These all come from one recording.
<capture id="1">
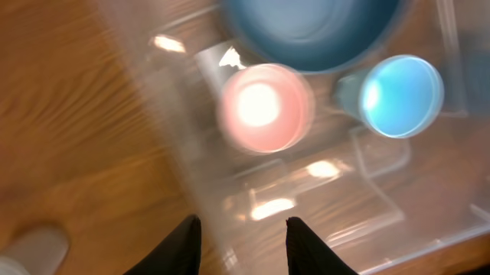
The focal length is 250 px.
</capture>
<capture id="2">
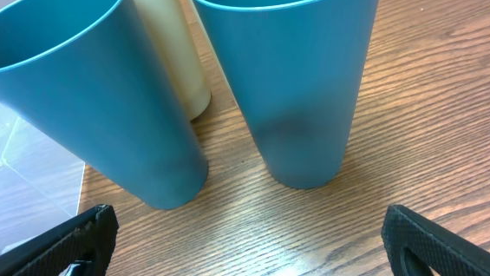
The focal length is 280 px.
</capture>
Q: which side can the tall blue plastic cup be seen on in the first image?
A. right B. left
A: A. right
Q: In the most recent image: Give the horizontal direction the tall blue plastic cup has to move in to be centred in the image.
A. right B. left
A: A. right
